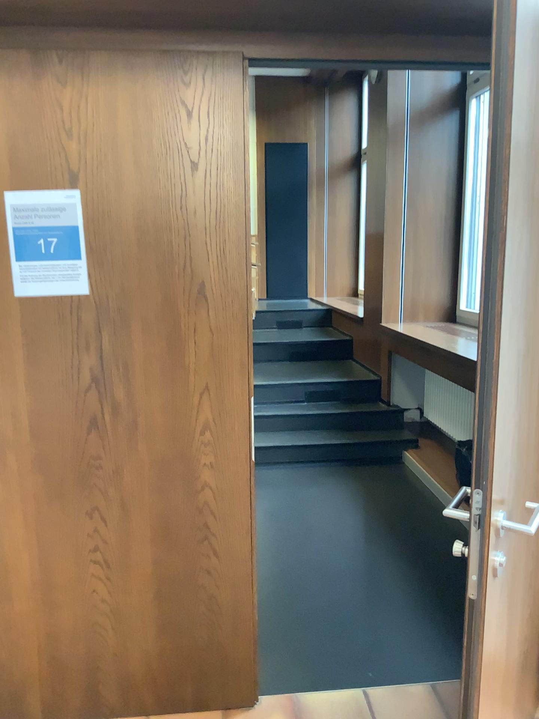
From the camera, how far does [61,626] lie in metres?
1.95

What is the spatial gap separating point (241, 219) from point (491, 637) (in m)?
1.29

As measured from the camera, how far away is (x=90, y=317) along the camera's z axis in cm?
180

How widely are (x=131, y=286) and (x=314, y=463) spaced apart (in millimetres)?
2849

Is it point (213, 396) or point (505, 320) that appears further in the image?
point (213, 396)

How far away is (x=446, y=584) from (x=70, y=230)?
2.29 m

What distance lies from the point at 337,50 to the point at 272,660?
6.99 feet

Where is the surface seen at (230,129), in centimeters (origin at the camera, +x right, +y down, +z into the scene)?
(-11, -65, 174)

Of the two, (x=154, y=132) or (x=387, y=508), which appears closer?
(x=154, y=132)

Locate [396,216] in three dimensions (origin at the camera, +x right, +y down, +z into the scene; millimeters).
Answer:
(1058, -1122, 4965)

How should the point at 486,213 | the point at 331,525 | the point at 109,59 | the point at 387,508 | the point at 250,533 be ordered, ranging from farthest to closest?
1. the point at 387,508
2. the point at 331,525
3. the point at 250,533
4. the point at 109,59
5. the point at 486,213

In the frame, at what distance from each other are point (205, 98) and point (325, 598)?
6.97 ft

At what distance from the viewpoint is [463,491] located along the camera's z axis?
1.26 metres

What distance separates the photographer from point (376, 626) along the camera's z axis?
2.49 metres

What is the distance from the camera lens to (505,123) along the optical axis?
1.02 m

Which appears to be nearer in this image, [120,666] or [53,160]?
[53,160]

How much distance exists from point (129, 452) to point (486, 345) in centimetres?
119

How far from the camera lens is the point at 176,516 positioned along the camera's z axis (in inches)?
75.9

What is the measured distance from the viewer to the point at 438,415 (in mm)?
4633

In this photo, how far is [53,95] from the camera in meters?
1.69

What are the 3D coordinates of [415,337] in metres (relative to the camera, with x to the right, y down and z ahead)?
(1.03, -0.10, 4.19)

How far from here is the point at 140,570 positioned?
1.94 m

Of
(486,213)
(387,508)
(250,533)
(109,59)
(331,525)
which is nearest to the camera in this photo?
(486,213)
